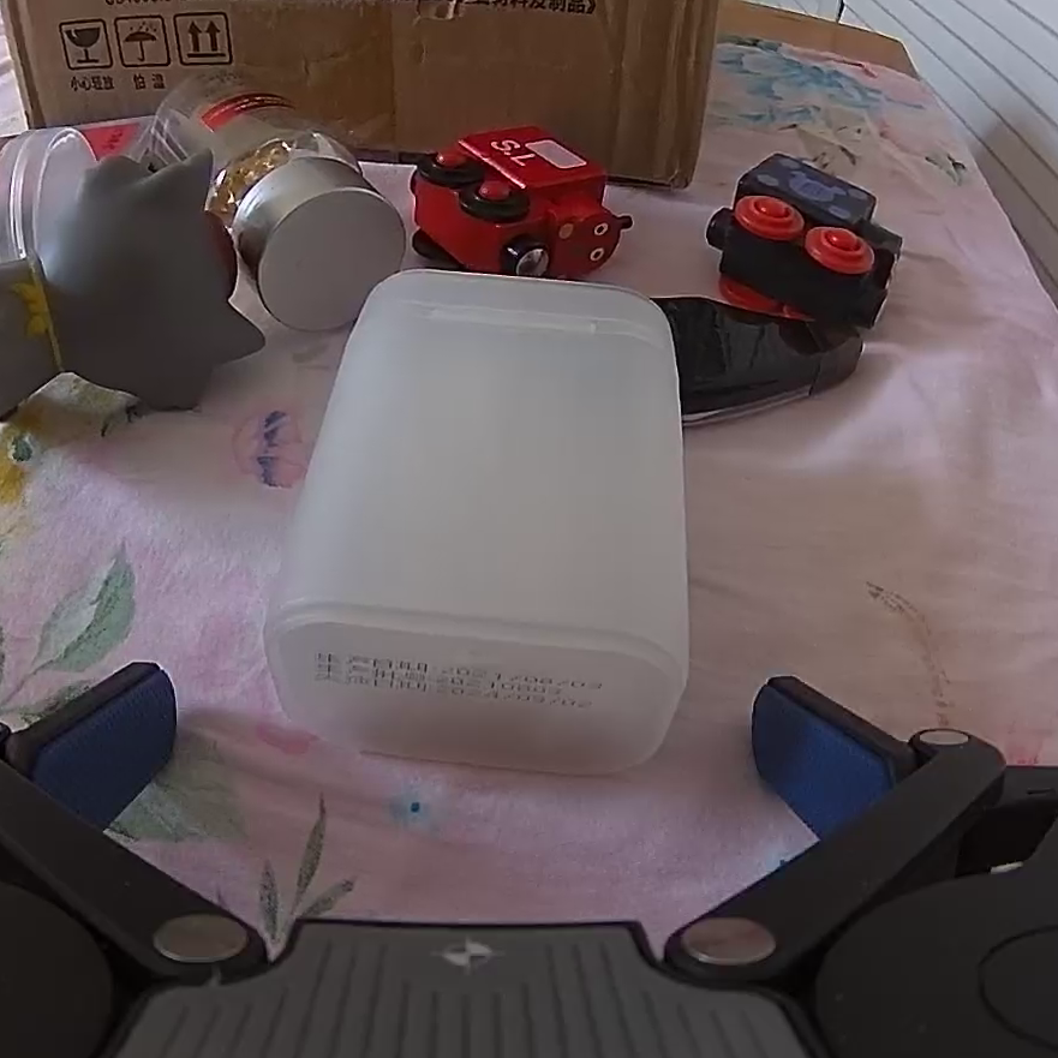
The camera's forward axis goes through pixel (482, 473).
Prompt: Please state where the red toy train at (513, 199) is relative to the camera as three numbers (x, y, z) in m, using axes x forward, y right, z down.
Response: 0.221, 0.012, -0.070

